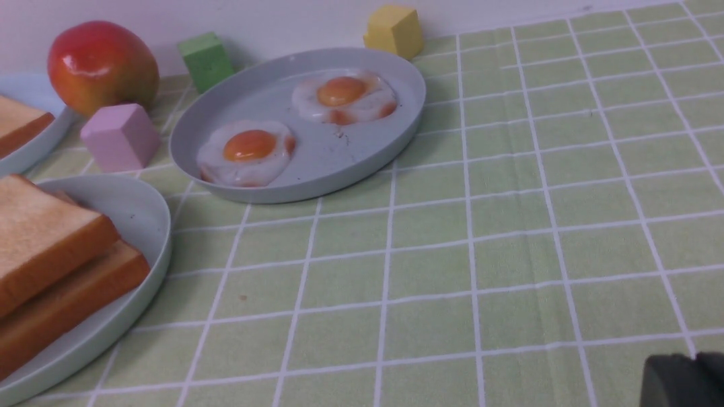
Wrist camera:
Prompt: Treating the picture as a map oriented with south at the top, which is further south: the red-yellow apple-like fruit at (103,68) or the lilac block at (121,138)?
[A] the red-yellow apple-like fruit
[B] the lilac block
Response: [A] the red-yellow apple-like fruit

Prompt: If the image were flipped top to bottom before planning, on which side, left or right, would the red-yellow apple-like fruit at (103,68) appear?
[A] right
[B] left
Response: [B] left

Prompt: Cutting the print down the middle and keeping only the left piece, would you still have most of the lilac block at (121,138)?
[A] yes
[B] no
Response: [A] yes

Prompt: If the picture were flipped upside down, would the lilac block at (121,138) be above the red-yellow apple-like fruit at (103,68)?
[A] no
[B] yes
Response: [B] yes

